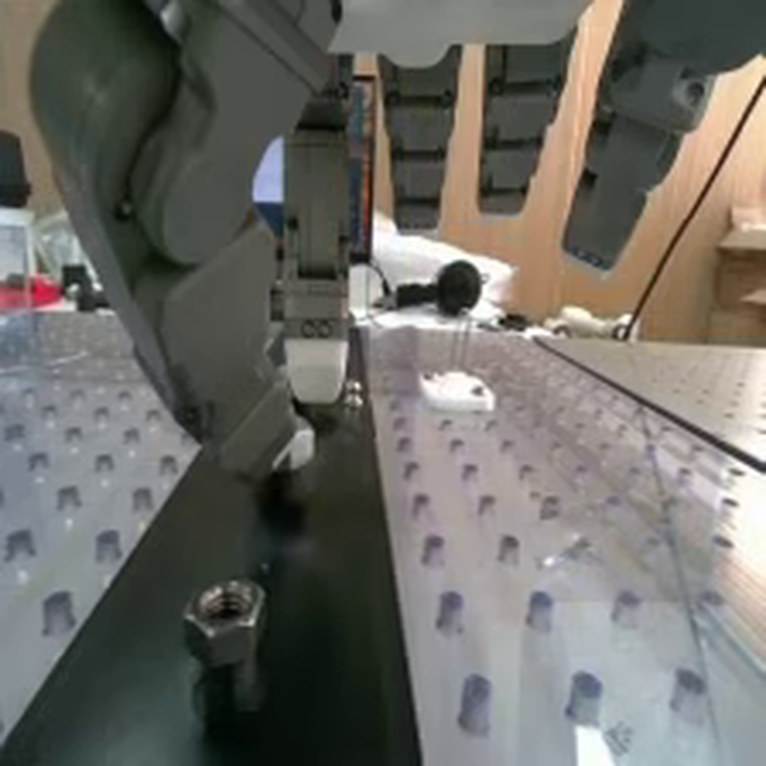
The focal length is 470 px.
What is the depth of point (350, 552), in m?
0.127
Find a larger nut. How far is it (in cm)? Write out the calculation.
Location: (220, 627)
Endpoints: (186, 624), (261, 624)
Span in the image = 261 - 186 = 75 px
Actual span: about 1.3 cm
Distance from the camera = focal length * actual span / span in the image = 470 * 1.3 / 75 = 8.1 cm
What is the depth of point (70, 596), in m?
0.117
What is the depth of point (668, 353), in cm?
46.9
